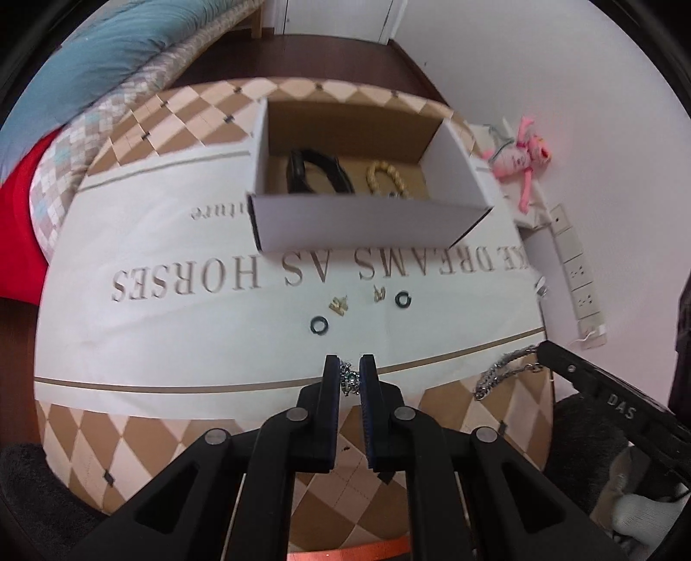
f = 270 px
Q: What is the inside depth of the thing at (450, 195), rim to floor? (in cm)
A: 6.8
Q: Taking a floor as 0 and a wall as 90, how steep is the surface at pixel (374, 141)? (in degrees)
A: 87
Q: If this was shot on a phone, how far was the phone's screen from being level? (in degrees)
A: 24
